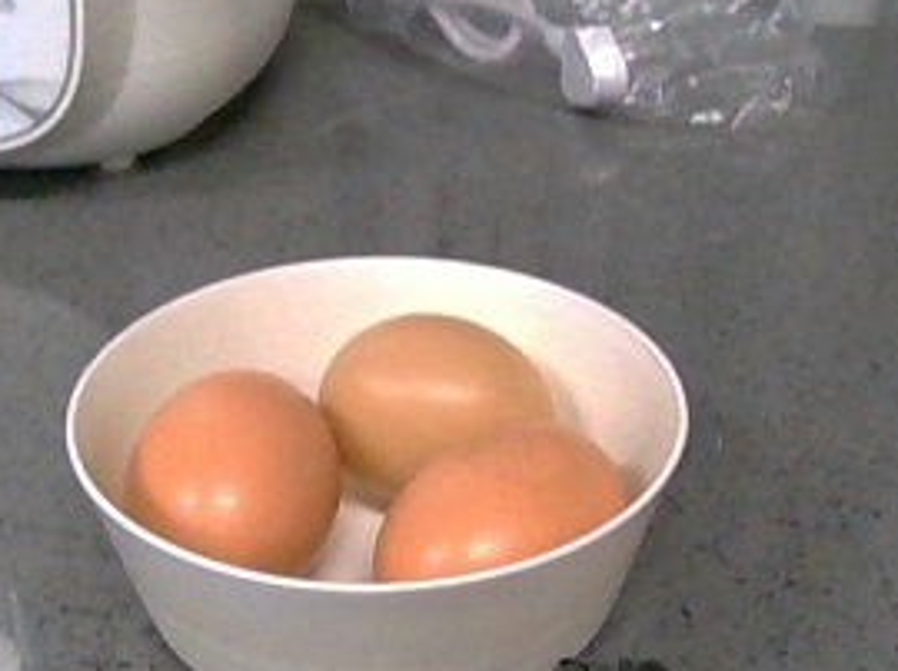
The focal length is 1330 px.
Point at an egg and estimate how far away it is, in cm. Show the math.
Location: (237, 476)
Endpoints: (146, 420), (333, 513)
Apparent size = √((333 − 146)² + (513 − 420)²) = 209 px
Real size ≈ 4.1 cm
Distance from the camera = focal length × real size ÷ apparent size = 1330 × 4.1 ÷ 209 = 26.1 cm
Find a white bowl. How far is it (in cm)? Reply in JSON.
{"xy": [330, 649], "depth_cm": 22.1}
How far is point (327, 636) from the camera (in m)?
0.219
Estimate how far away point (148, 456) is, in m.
0.257
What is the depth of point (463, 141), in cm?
51.7
